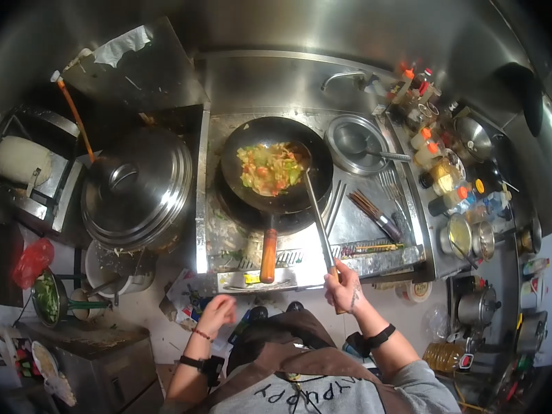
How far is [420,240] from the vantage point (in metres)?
0.73

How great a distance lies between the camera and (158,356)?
1.10 metres

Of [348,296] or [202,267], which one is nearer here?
[348,296]

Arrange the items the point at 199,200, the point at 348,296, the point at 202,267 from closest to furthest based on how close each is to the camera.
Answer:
the point at 348,296, the point at 202,267, the point at 199,200

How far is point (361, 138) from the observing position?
908 millimetres

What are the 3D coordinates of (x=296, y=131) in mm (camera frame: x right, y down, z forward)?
(75, -268, 722)

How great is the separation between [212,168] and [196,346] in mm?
602

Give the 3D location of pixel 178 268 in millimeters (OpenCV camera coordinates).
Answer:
(-661, 418, 1294)

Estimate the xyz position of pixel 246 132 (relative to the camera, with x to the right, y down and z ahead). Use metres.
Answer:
(-0.100, -0.261, 0.713)

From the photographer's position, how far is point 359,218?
77.6cm

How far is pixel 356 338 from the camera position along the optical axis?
1.254 feet

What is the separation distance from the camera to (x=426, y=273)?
690 millimetres

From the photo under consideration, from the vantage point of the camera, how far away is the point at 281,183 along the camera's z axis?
0.67m

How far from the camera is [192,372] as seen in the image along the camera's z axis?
0.33 meters

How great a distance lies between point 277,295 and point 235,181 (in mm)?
949

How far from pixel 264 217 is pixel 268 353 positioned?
1.196 feet

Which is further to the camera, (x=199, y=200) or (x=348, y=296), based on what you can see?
(x=199, y=200)

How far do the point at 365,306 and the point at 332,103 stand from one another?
992 mm

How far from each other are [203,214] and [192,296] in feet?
2.83

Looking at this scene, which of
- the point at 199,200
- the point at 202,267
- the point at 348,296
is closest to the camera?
the point at 348,296

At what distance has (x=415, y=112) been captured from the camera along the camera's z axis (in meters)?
0.77

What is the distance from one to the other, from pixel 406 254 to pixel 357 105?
0.78 meters
